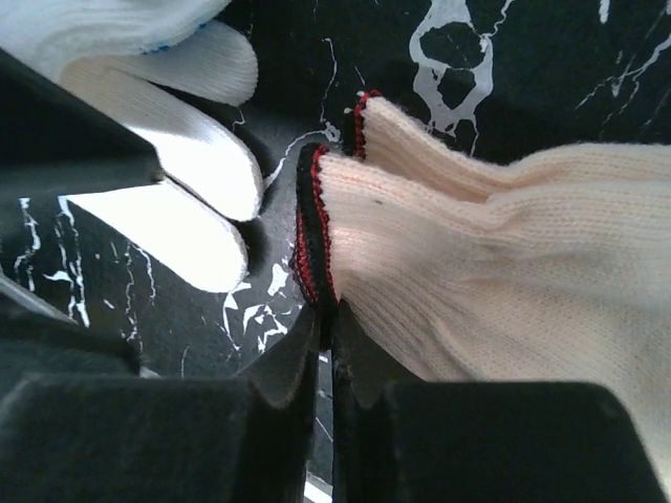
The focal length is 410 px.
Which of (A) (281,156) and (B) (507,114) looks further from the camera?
(A) (281,156)

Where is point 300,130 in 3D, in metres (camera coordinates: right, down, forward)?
(-0.012, -0.042, 0.138)

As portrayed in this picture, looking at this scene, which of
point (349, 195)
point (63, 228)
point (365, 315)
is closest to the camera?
point (349, 195)

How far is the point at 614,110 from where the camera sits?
0.331ft

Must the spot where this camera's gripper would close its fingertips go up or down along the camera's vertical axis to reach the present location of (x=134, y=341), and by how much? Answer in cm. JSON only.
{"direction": "down", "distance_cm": 2.5}

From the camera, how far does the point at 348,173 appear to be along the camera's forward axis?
0.098 metres

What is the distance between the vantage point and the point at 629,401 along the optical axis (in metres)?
0.102

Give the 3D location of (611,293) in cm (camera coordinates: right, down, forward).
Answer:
(6.4, 0.9, 9.4)

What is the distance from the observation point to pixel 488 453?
3.0 cm

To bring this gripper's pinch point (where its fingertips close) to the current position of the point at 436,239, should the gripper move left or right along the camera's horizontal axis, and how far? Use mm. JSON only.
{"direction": "right", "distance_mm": 27}

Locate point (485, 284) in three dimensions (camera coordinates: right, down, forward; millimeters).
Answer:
(39, 7, 107)

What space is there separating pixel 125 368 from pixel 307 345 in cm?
4.0

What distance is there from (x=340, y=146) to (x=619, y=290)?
87mm

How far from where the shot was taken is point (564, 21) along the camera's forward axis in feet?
0.327

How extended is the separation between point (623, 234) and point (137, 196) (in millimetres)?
156

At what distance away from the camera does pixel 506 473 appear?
2.9 cm

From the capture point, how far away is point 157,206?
0.157m

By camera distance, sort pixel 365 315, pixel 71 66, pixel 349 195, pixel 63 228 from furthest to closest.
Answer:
pixel 63 228 > pixel 71 66 > pixel 365 315 > pixel 349 195

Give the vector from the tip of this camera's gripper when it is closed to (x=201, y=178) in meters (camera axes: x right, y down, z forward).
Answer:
(-0.047, -0.048, 0.003)

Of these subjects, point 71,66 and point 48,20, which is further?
point 71,66

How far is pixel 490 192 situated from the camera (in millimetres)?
98

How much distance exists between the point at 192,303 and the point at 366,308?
9.5 cm

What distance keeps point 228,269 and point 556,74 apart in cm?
12.1

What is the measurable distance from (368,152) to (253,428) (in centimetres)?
9.2

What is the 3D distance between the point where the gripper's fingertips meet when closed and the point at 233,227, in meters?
0.047

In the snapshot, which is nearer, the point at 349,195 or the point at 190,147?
the point at 349,195

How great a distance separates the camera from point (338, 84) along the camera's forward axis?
0.419 ft
